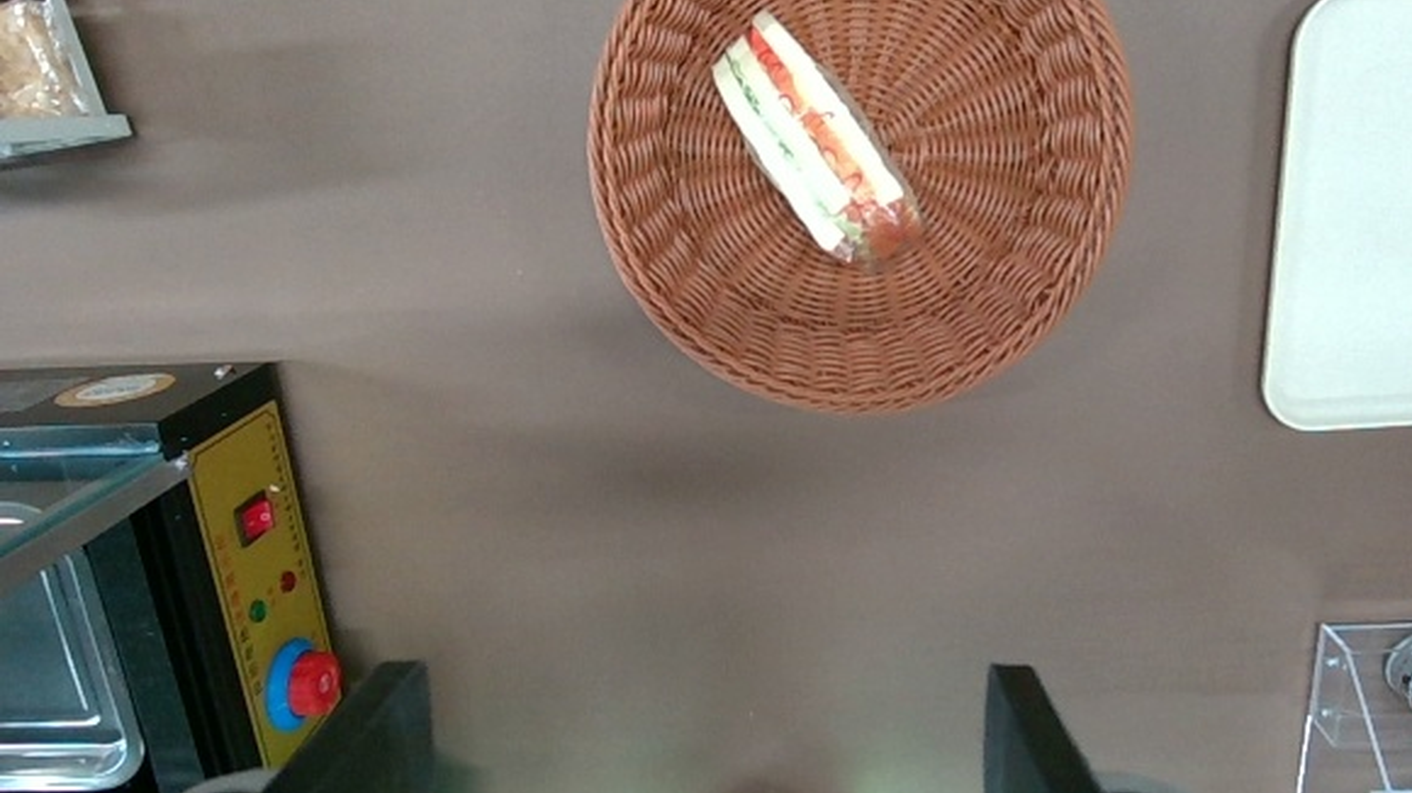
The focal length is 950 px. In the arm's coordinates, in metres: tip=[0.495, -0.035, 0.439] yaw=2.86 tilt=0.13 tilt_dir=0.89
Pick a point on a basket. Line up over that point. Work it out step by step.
Basket: at (707, 293)
Where the gripper would land: (795, 266)
Offset right in the picture ≈ -0.052 m
Offset up in the picture ≈ -0.014 m
Picture right, in the arm's axes = (cos(yaw), sin(yaw)) = (cos(2.86), sin(2.86)) = (-0.961, 0.278)
Picture up, in the arm's axes = (-sin(yaw), cos(yaw)) = (-0.278, -0.961)
Move = offset right · picture right + offset up · picture up = -0.052 · (-0.961, 0.278) + (-0.014) · (-0.278, -0.961) = (0.054, -0.001) m
Goal = tip + move = (0.495, -0.035) + (0.054, -0.001) = (0.549, -0.036) m
Distance to move = √(0.054² + (-0.001)²) = 0.054 m
Lined up to begin with (within 0.02 m)? 0.054 ≥ 0.02, so no
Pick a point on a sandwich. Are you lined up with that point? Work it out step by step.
Sandwich: at (816, 142)
Where the gripper would land: (795, 266)
Offset right in the picture ≈ 0.014 m
Offset up in the picture ≈ 0.077 m
Picture right, in the arm's axes = (cos(yaw), sin(yaw)) = (cos(2.86), sin(2.86)) = (-0.961, 0.278)
Picture up, in the arm's axes = (-sin(yaw), cos(yaw)) = (-0.278, -0.961)
Move = offset right · picture right + offset up · picture up = 0.014 · (-0.961, 0.278) + 0.077 · (-0.278, -0.961) = (-0.035, -0.070) m
Goal = tip + move = (0.495, -0.035) + (-0.035, -0.070) = (0.460, -0.105) m
Distance to move = √((-0.035)² + (-0.070)²) = 0.078 m
Lined up (within 0.02 m)? 0.078 ≥ 0.02, so no
